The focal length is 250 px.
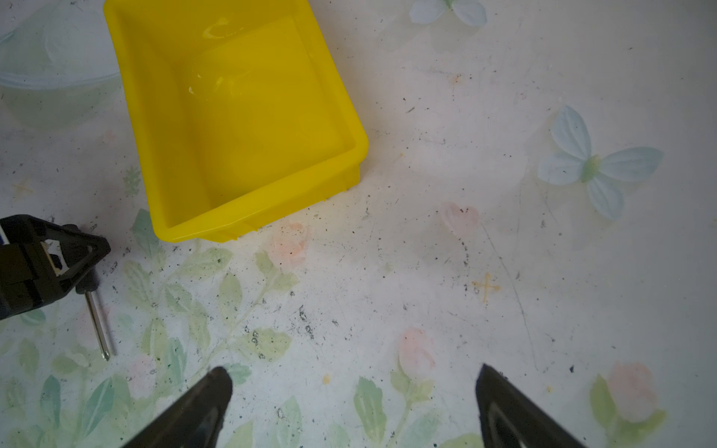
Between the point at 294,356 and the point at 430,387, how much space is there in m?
0.130

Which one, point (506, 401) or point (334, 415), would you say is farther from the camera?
point (334, 415)

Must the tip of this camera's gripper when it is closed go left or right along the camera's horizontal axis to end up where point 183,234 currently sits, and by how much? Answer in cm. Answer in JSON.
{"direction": "left", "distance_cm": 12.7}

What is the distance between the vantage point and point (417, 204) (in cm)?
25.8

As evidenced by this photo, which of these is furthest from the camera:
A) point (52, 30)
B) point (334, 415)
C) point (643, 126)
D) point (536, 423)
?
point (52, 30)

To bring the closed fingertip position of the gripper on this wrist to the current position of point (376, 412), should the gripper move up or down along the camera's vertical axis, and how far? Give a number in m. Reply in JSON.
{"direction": "down", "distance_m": 0.102}

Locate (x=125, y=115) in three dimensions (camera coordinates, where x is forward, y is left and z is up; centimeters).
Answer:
(30.3, 27.3, 13.5)

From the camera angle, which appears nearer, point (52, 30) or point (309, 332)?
point (309, 332)

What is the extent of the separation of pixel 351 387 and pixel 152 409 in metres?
0.199

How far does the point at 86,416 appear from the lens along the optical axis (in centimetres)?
25.0

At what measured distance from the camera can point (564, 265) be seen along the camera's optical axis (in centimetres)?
23.8

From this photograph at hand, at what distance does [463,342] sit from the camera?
0.234 metres

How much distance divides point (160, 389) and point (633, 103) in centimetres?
55.0

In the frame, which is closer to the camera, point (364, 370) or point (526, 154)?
point (364, 370)

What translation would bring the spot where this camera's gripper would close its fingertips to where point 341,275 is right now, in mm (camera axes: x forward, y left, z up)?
(158, 10, 12)

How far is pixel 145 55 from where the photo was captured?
0.251 m

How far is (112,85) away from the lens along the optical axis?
31.2 centimetres

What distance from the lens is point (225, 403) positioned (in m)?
0.092

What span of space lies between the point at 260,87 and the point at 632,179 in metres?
0.399

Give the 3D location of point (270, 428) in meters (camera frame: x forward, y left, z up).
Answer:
(0.235, 0.076, -0.170)

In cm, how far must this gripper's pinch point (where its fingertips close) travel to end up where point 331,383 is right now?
16.5

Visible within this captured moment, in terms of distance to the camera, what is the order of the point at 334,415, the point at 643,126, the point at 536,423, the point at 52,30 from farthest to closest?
the point at 52,30 > the point at 643,126 > the point at 334,415 > the point at 536,423

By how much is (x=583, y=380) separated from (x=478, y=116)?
25.4 cm

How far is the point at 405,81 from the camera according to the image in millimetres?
282

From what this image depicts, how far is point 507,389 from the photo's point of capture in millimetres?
75

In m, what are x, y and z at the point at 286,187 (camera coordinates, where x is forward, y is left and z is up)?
(0.193, 0.050, 0.034)

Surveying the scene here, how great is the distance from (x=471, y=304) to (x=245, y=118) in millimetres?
303
